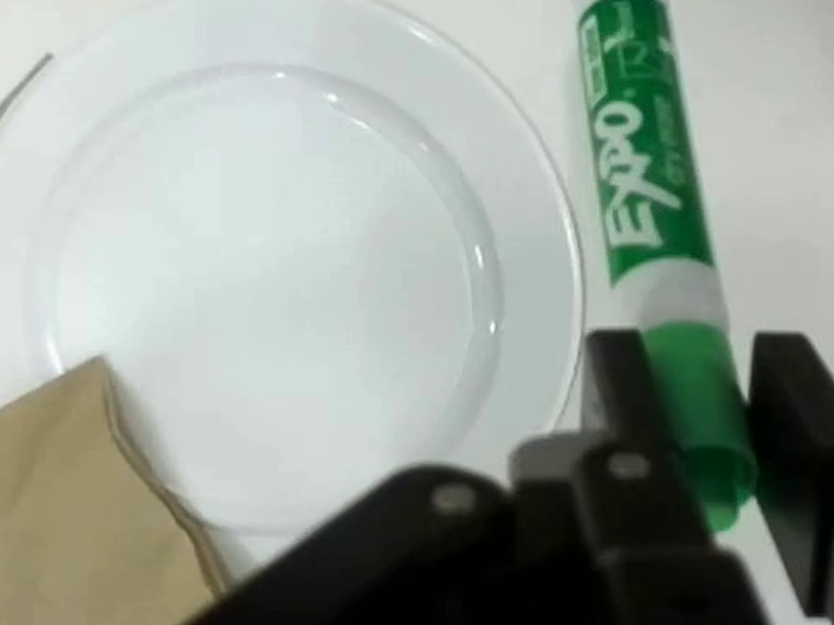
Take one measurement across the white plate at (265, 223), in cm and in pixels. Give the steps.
True span ≈ 15.5 cm
Edges: (170, 483), (405, 16)
Span in the image = √((405 − 170)² + (483 − 16)²) = 523 px
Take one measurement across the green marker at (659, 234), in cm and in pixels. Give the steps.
True span ≈ 1.6 cm
Edges: (605, 244), (705, 226)
Span in the image = √((705 − 605)² + (244 − 226)²) = 102 px
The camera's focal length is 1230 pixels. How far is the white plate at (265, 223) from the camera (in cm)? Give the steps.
Depth = focal length × true span ÷ span in the image = 1230 × 15.5 ÷ 523 = 36.5 cm
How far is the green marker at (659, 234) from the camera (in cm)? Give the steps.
Depth = focal length × true span ÷ span in the image = 1230 × 1.6 ÷ 102 = 19.3 cm
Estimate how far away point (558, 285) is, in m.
0.363
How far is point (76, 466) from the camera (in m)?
0.362
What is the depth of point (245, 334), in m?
0.362
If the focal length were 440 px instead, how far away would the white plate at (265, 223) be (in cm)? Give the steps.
Depth = focal length × true span ÷ span in the image = 440 × 15.5 ÷ 523 = 13.0 cm
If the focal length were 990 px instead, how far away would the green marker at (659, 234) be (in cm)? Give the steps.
Depth = focal length × true span ÷ span in the image = 990 × 1.6 ÷ 102 = 15.5 cm
